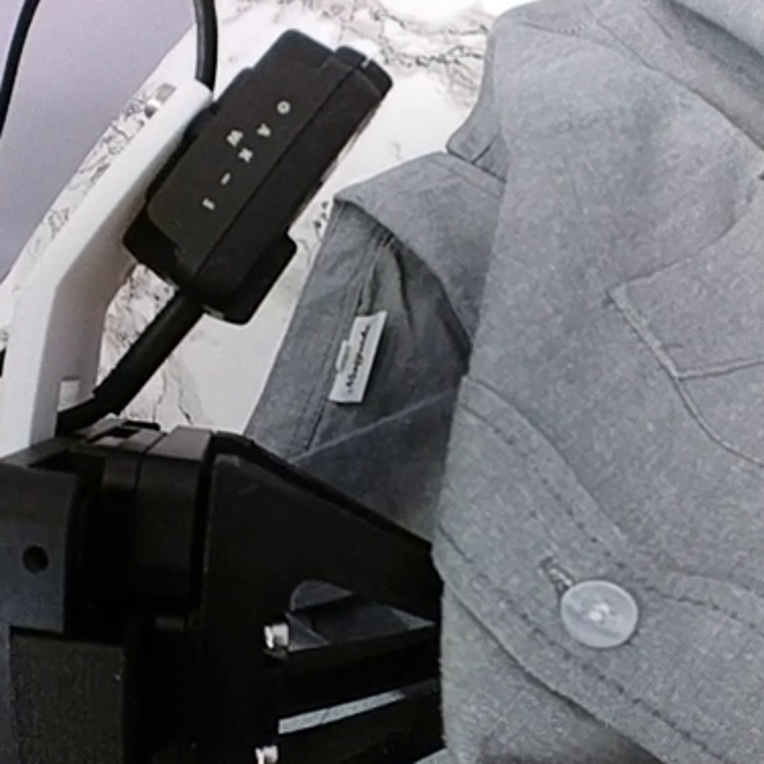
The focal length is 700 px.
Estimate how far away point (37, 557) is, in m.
0.073
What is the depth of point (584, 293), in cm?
15.0
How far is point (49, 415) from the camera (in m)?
0.101
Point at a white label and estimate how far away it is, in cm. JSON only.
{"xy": [354, 366], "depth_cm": 23.2}
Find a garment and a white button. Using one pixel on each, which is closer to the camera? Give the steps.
Garment: at (742, 393), depth ~ 14.5 cm
White button: at (598, 612), depth ~ 11.1 cm
Comparison: 11.1 < 14.5
Answer: white button
